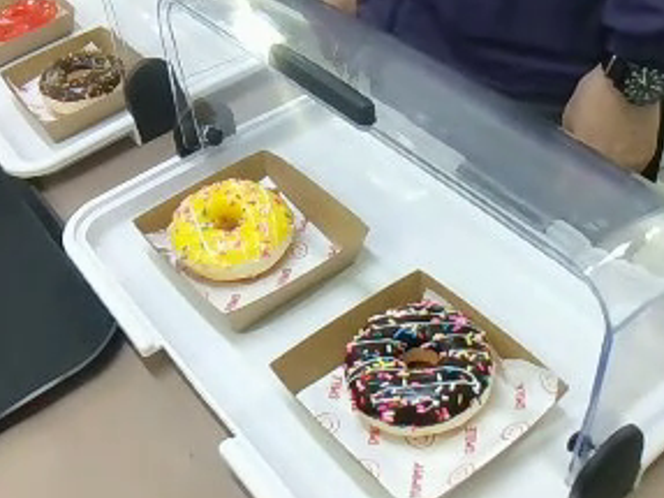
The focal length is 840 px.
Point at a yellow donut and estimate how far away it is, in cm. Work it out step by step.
Location: (232, 225)
Edge pixels: (170, 230), (292, 230)
Apparent size = 292 - 170 = 122 px
Actual size ≈ 9.3 cm
Depth = focal length × actual size / apparent size = 840 × 9.3 / 122 = 64.0 cm
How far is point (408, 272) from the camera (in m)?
0.618
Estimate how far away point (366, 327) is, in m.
0.538
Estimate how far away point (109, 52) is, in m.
0.871
